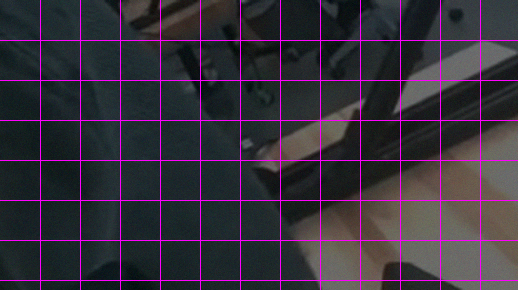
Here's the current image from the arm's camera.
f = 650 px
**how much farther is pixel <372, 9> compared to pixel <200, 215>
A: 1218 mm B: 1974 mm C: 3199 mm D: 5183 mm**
C: 3199 mm

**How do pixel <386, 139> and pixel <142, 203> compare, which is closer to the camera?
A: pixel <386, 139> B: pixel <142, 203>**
B: pixel <142, 203>

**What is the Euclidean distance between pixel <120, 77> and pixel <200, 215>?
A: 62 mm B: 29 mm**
B: 29 mm

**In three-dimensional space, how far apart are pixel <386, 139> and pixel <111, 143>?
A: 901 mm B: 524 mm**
B: 524 mm

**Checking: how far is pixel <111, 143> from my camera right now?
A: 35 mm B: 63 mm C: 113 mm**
C: 113 mm

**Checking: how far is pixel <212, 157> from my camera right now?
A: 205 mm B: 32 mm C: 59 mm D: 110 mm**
D: 110 mm

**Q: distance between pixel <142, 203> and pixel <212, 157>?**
14 mm

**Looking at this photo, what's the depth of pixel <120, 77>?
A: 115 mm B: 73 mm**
A: 115 mm

